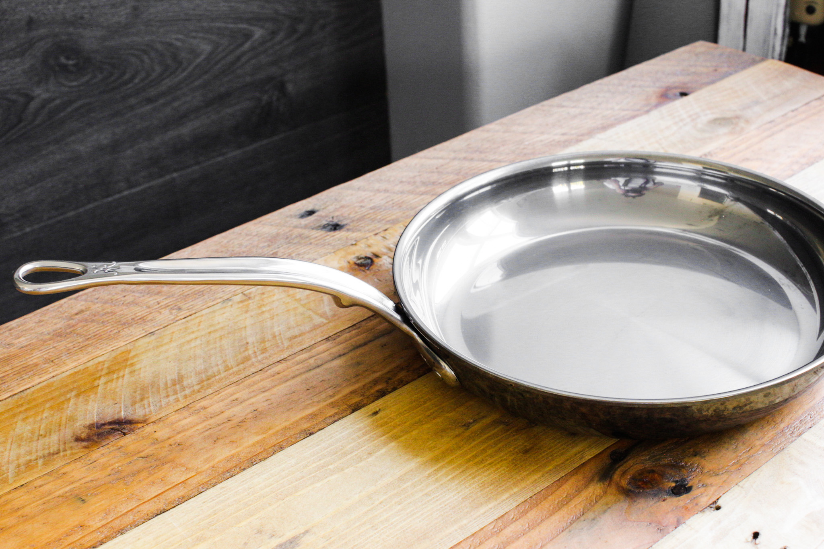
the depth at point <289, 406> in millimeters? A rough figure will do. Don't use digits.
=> five hundred ninety millimetres
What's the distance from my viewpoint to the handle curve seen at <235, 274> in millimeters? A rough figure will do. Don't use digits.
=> five hundred forty-five millimetres
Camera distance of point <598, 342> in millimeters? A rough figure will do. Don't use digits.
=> five hundred ninety-one millimetres
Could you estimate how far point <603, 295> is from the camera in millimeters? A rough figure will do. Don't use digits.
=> six hundred thirty-three millimetres
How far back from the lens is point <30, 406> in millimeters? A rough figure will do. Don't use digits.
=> five hundred ninety-nine millimetres
